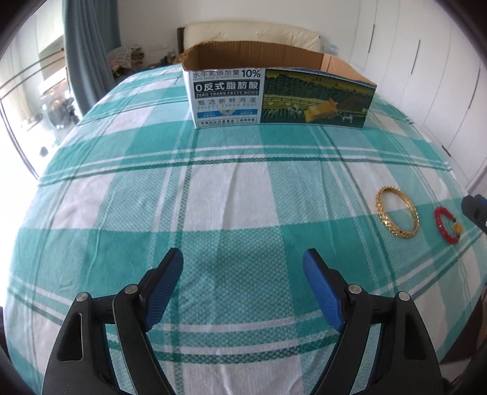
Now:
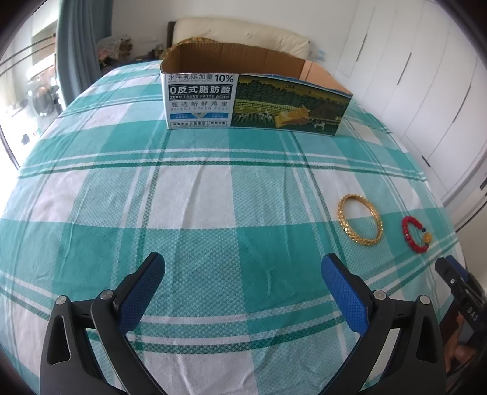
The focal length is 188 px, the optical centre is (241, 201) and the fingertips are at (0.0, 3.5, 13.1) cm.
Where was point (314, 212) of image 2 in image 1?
[354, 205]
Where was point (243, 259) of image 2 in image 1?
[290, 258]
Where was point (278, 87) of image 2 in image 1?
[306, 80]
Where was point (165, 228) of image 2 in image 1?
[204, 229]
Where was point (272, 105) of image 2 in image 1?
[301, 99]
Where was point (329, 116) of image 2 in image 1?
[357, 108]
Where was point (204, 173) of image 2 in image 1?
[241, 170]
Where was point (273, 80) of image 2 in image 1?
[300, 73]
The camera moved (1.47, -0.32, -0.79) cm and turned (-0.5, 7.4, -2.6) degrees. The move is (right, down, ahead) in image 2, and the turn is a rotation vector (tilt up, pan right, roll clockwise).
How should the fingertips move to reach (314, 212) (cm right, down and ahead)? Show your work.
Match in image 1: (354, 205)
Lens distortion: too large to triangulate
Depth: about 17.9 cm
Right of the camera: about 7.3 cm
Down from the camera: about 1.1 cm
Offset = (right, down, depth) - fingertips = (7.3, 1.1, 17.9) - (0.0, 3.5, 13.1) = (7.3, -2.4, 4.8) cm
Is that point where the fingertips would close? no
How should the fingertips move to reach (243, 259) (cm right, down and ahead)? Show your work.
Match in image 1: (290, 258)
Lens distortion: too large to triangulate
Depth: about 14.0 cm
Right of the camera: about 0.1 cm
Down from the camera: about 4.5 cm
Offset = (right, down, depth) - fingertips = (0.1, 4.5, 14.0) - (0.0, 3.5, 13.1) = (0.1, 1.0, 0.9) cm
Is that point where the fingertips would close? maybe
